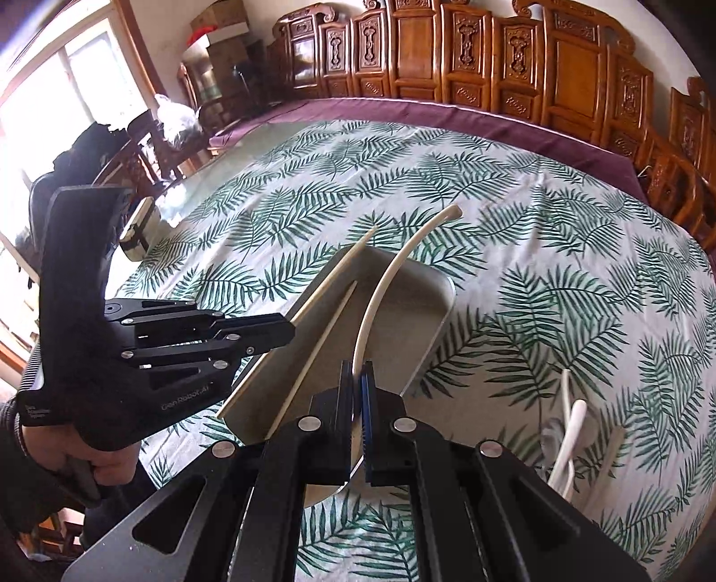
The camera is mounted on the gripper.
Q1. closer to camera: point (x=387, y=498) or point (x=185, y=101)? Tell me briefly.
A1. Should be point (x=387, y=498).

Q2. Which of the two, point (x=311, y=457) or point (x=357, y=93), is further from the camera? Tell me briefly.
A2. Point (x=357, y=93) is farther.

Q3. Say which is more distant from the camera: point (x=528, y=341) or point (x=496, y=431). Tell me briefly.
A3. My answer is point (x=528, y=341).

